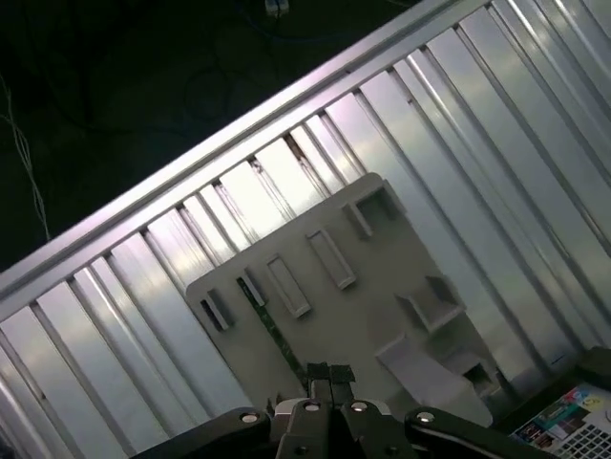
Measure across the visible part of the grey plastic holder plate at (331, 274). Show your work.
Physical size ≈ 20.4 cm
Edge pixels: (239, 381), (433, 265)
Size in pixels = √((433 − 239)² + (381 − 265)²) = 226 px
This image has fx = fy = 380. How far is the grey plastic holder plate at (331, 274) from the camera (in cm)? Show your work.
Distance from the camera = focal length × physical size ÷ size in pixels = 380 × 20.4 ÷ 226 = 34.3 cm
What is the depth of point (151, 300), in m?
0.345
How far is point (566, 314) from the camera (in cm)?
35.4
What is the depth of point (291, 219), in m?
0.352
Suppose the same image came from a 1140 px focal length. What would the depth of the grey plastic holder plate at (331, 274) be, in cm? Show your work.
Distance from the camera = focal length × physical size ÷ size in pixels = 1140 × 20.4 ÷ 226 = 102.9 cm
